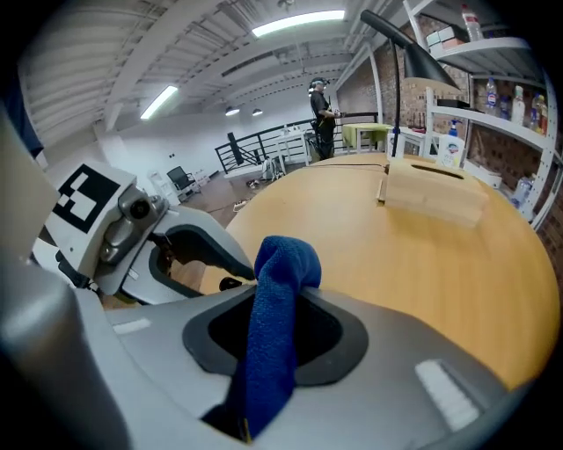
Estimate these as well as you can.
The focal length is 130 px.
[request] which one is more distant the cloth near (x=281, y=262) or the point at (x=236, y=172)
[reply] The point at (x=236, y=172), it's more distant.
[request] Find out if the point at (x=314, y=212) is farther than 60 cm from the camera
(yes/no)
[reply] no
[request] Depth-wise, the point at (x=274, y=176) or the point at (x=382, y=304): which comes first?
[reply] It looks like the point at (x=382, y=304) is nearer.
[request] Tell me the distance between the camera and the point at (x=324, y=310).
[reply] 6.2 cm or so.
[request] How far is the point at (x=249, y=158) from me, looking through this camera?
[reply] I'd say 347.8 cm.
